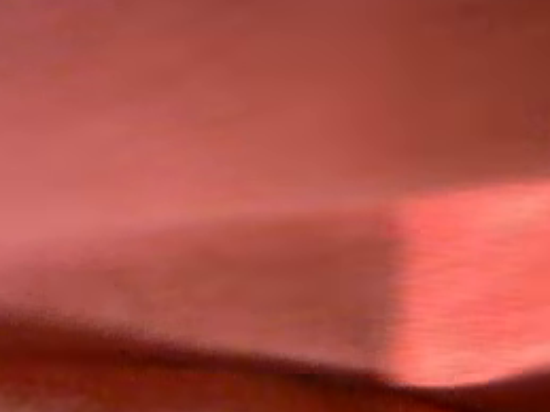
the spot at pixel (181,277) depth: 8.2 cm
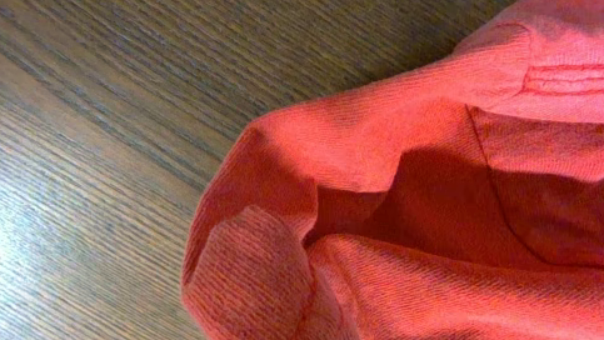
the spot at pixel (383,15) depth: 12.4 cm
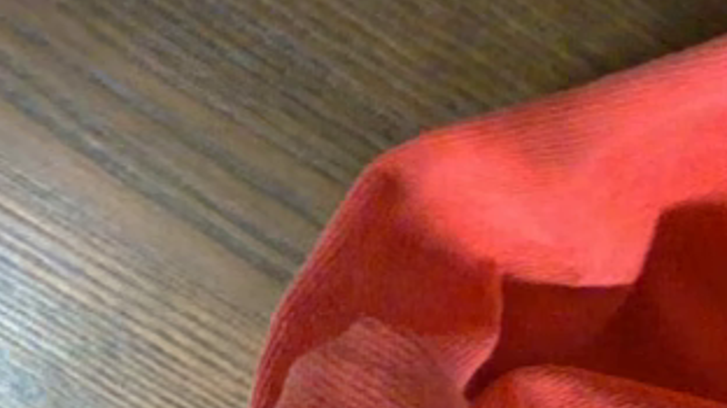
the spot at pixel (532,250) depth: 12.5 cm
